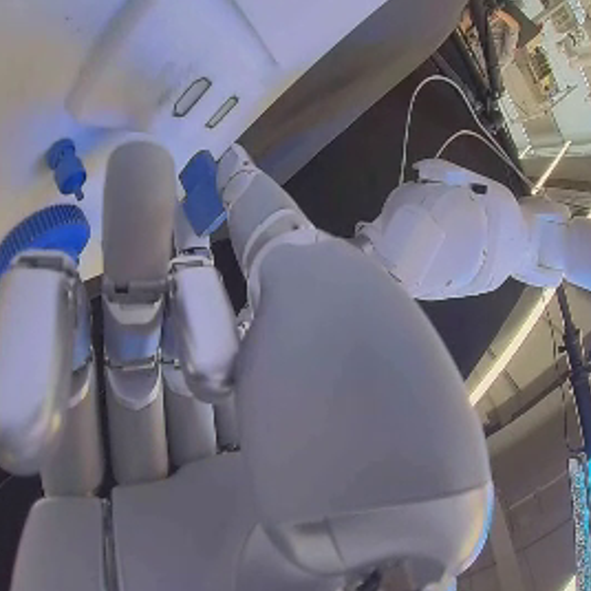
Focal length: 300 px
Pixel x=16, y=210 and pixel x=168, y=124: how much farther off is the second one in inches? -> 1.5 inches
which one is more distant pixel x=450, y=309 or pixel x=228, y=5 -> Pixel x=450, y=309
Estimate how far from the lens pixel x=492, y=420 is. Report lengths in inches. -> 110.2 inches
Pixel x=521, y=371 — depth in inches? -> 109.5 inches
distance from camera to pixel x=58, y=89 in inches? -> 2.8 inches
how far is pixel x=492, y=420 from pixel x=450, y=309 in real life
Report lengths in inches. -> 91.9 inches
